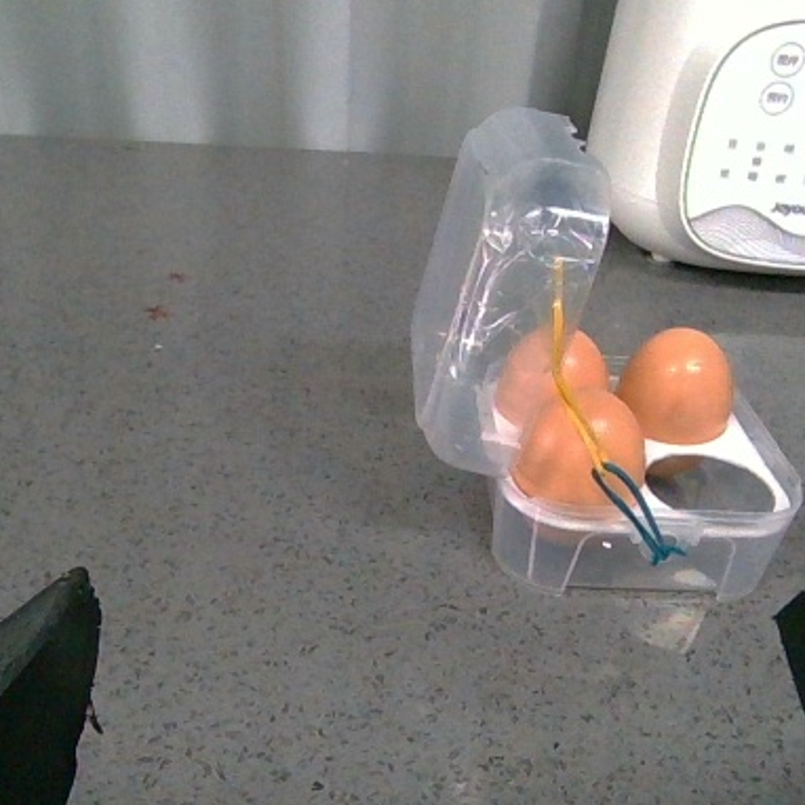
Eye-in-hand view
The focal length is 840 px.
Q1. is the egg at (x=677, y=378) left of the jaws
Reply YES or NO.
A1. NO

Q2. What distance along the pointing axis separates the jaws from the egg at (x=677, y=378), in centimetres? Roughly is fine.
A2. 18 centimetres

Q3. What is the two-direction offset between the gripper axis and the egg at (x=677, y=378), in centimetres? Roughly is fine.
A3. right 10 centimetres; down 6 centimetres

